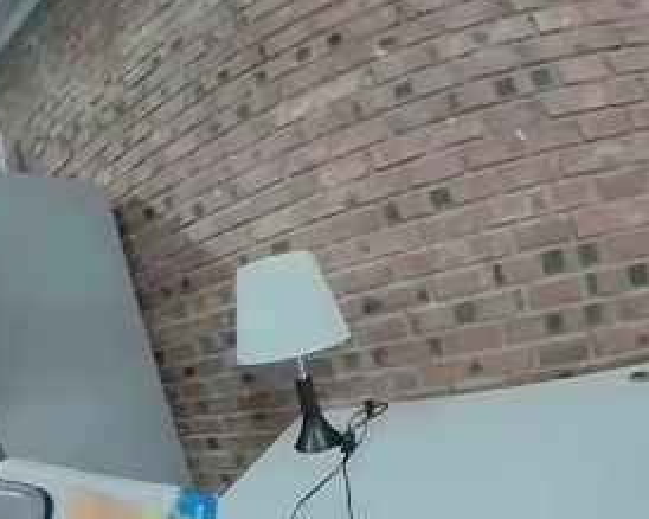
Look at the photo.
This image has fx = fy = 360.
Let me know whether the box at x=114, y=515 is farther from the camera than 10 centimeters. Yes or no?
yes
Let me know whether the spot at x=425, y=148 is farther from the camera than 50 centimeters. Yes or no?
yes
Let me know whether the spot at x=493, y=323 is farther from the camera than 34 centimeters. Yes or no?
yes
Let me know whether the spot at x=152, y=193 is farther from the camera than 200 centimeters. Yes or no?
no
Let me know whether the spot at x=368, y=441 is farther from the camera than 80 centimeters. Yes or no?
no
